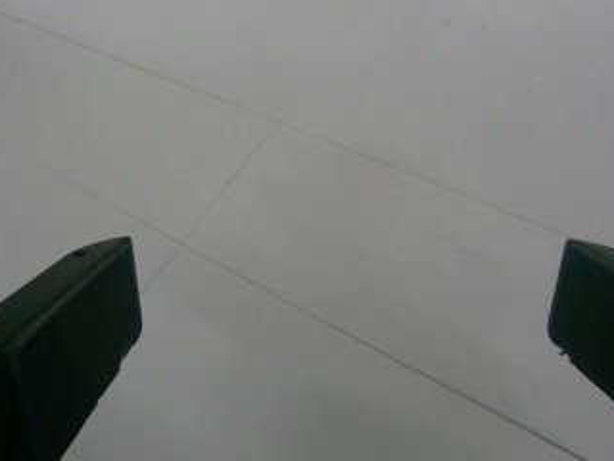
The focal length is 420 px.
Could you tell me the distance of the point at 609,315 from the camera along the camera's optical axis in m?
0.077

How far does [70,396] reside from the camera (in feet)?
0.218

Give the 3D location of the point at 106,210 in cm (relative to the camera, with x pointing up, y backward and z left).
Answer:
(1.1, -22.5, 10.9)

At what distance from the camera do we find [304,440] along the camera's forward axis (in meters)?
0.167

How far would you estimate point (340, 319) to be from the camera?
0.621ft

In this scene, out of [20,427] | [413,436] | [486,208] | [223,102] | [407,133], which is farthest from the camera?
[223,102]

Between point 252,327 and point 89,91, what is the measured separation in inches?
7.81

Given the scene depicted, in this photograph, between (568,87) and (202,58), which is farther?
(202,58)

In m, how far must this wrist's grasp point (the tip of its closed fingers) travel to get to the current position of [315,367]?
0.086

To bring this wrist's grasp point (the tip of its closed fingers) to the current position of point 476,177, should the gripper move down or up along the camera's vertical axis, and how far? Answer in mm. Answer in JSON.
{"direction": "up", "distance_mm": 34}

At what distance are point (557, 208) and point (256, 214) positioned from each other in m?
0.153

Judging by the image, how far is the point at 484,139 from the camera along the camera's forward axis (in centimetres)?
23.4

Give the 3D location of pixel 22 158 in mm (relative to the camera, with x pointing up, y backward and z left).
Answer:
(43, -247, 170)

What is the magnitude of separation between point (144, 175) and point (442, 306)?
0.567 ft

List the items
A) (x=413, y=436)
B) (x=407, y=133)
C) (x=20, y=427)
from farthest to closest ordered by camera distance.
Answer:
(x=407, y=133) → (x=413, y=436) → (x=20, y=427)

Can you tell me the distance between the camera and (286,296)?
196mm

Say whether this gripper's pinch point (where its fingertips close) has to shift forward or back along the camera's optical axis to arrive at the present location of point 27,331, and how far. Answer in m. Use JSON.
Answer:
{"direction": "back", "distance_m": 0.054}

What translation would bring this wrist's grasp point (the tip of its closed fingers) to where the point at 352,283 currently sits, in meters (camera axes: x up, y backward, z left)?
(-0.018, -0.085, -0.013)

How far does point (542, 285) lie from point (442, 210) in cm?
5.7

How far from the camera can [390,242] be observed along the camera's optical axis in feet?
0.678

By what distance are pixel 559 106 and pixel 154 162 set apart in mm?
238

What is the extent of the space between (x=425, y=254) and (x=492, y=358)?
54 mm

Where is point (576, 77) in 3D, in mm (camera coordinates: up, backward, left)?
(93, -254, -165)

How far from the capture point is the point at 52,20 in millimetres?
314

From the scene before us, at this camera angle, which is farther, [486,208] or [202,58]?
[202,58]

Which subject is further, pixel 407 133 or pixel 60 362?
pixel 407 133

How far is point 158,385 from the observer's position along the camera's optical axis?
0.590 ft
